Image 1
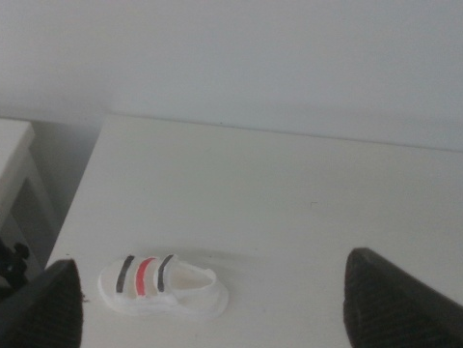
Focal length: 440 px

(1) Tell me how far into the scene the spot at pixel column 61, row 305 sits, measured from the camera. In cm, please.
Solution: 10.0 centimeters.
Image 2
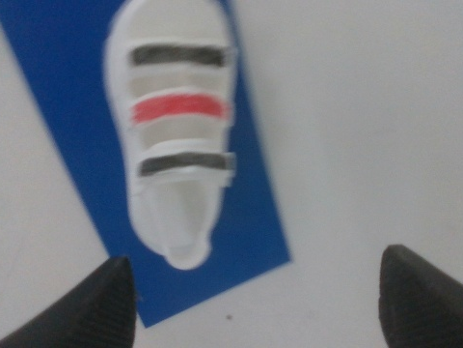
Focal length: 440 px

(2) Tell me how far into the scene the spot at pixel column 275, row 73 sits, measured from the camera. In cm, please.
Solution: 24.5 centimeters.
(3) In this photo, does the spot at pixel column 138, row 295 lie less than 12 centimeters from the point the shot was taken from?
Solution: Nope.
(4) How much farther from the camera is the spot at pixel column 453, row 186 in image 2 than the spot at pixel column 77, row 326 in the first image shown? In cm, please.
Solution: 20.9 centimeters.
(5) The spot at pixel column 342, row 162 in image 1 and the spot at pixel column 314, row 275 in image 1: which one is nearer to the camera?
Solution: The spot at pixel column 314, row 275 in image 1.
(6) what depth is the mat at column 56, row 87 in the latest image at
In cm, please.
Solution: 21.3 centimeters.
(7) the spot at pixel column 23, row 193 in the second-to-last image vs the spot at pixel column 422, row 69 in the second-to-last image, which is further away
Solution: The spot at pixel column 23, row 193 in the second-to-last image.
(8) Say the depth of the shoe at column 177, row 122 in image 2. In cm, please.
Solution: 20.1 centimeters.
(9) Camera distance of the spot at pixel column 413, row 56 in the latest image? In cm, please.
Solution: 27.3 centimeters.
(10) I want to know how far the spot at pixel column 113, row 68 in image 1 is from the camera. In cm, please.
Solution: 58.2 centimeters.
